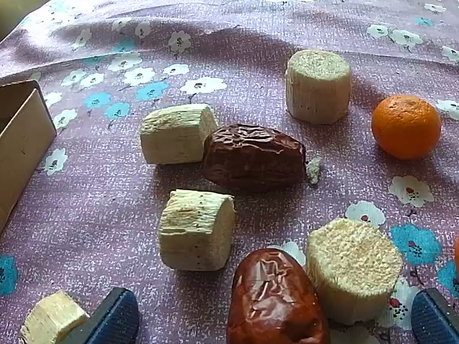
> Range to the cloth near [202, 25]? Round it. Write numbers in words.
twenty-one centimetres
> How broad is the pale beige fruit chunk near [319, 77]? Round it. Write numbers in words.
three centimetres
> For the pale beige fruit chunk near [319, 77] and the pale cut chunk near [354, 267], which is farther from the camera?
the pale beige fruit chunk
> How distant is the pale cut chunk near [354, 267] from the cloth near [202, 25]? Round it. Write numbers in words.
twenty centimetres
